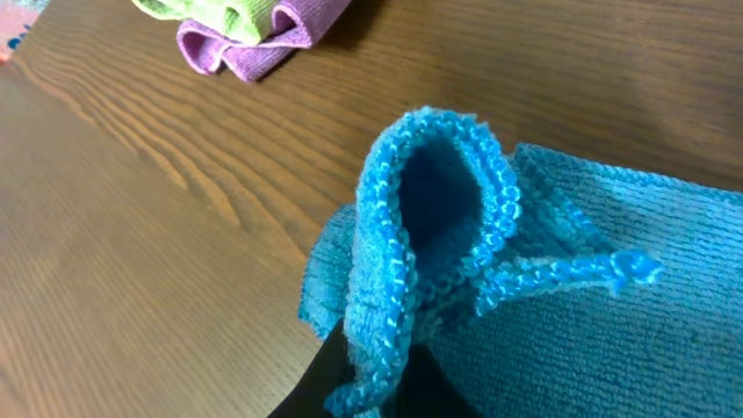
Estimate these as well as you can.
Check whether the blue cloth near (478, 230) lies right of the TCP.
1. No 2. Yes
Answer: 2. Yes
How much higher or lower than the tool line is the blue cloth, as seen by the wrist camera?
1. up: 1.2 in 2. down: 1.2 in
Answer: 1. up: 1.2 in
